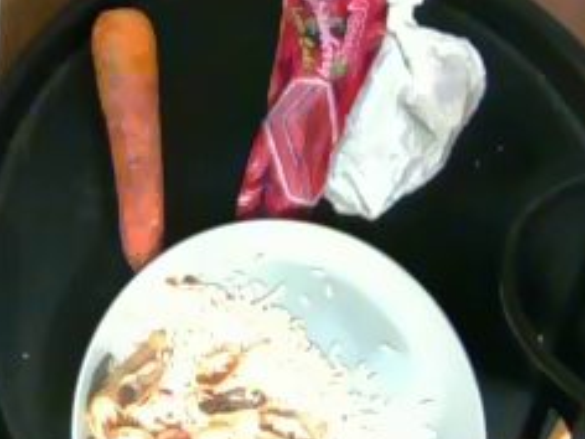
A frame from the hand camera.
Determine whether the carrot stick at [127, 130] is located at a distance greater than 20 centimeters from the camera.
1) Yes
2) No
1
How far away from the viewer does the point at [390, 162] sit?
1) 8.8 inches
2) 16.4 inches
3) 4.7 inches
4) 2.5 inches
2
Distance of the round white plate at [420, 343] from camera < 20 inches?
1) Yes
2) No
1
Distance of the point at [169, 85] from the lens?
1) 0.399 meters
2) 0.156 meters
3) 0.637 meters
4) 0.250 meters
1
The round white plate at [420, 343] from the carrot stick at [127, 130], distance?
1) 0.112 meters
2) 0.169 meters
2
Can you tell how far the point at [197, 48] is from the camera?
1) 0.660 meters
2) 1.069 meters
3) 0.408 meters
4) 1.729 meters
3
